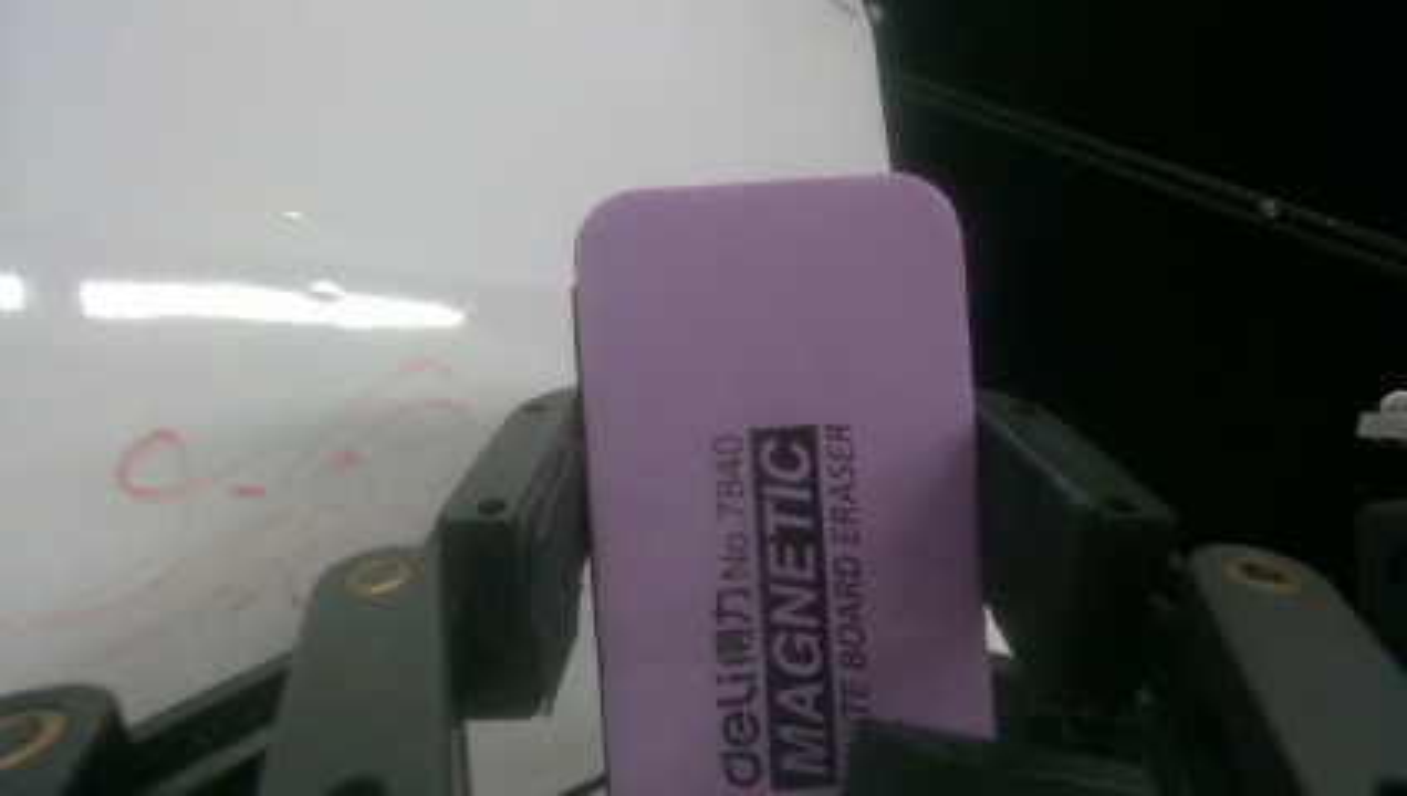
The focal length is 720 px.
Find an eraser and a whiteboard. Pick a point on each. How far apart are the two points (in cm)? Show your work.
Eraser: at (774, 290), depth ≈ 8.4 cm
Whiteboard: at (310, 174), depth ≈ 14.3 cm
Difference in the image plane ≈ 9.3 cm
Depth difference = 14.3 − 8.4 = 5.9 cm
Straight-line distance = √(difference in the image plane² + depth difference²) = √(9.3² + 5.9²) = 11.0 cm
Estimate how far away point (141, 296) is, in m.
0.12
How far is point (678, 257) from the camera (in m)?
0.08
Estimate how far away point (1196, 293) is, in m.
0.91
